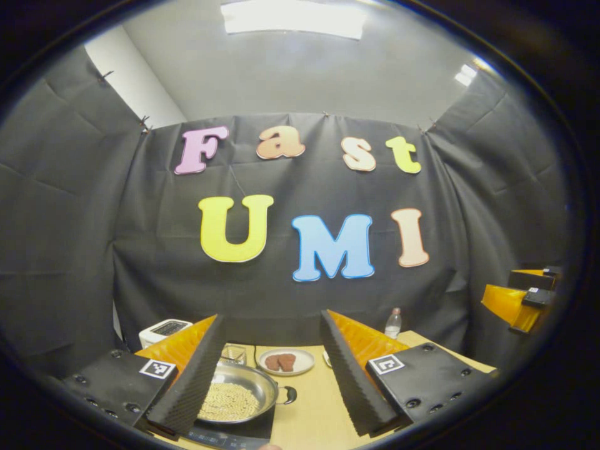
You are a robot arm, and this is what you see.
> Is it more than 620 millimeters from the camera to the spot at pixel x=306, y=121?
Yes
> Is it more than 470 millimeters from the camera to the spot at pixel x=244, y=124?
Yes
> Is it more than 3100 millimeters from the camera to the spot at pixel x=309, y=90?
No
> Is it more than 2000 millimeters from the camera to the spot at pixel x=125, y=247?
No
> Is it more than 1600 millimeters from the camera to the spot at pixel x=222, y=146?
No
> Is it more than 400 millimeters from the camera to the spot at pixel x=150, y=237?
Yes
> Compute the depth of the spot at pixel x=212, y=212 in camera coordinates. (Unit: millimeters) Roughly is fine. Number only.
870
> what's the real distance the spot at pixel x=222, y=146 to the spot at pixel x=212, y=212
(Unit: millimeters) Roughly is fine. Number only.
474
